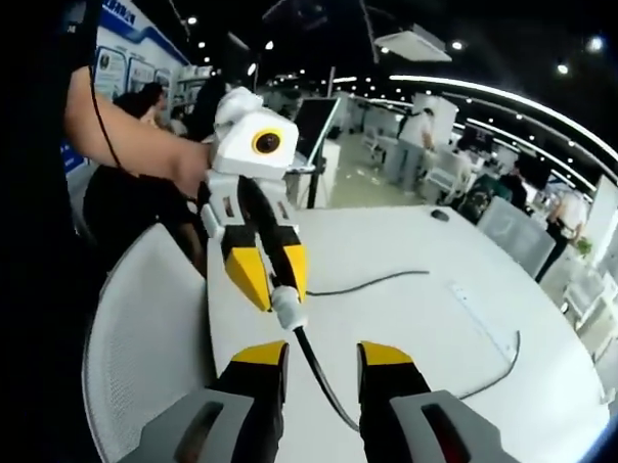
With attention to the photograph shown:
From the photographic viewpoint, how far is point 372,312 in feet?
1.32

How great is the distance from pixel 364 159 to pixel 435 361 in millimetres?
4766

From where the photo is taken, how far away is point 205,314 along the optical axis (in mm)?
355

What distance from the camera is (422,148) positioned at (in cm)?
290.1

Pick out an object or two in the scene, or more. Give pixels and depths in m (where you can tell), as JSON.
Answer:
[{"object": "cable", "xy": [320, 378]}, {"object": "gland", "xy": [287, 315], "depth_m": 0.131}]

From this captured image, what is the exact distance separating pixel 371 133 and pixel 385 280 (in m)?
5.00

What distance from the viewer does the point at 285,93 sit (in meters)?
4.35

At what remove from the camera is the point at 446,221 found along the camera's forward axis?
866 mm

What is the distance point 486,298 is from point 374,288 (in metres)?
0.38

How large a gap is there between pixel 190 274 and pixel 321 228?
394 millimetres

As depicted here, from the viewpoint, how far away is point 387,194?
3276 mm

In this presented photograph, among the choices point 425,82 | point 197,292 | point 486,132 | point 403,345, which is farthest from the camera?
point 425,82

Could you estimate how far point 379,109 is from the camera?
483.4 cm

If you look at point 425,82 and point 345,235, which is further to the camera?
point 425,82

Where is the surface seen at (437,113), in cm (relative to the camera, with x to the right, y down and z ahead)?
(306.4, -288.8, 399.7)

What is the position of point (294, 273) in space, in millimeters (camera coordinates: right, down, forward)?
(-11, 31, 161)

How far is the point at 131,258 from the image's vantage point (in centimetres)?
23.2

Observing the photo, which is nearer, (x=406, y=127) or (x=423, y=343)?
(x=423, y=343)
